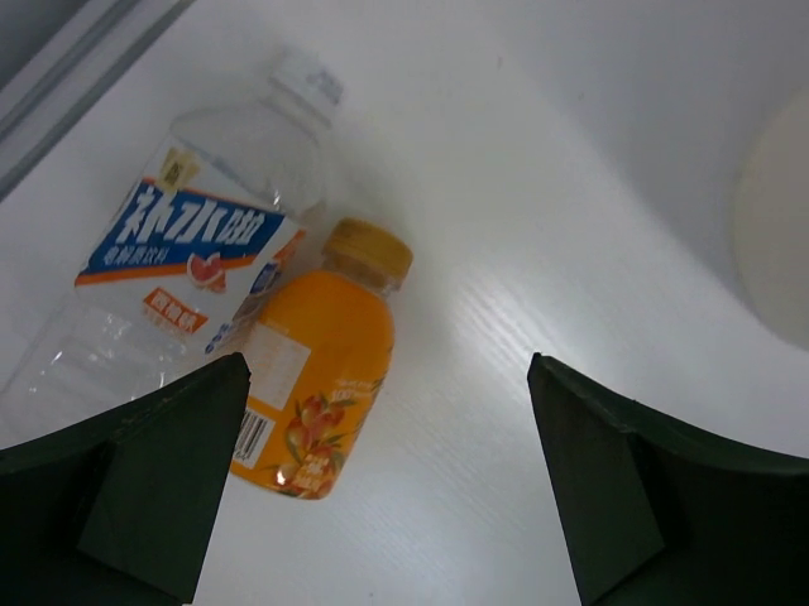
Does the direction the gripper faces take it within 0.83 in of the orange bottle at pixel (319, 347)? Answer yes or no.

no

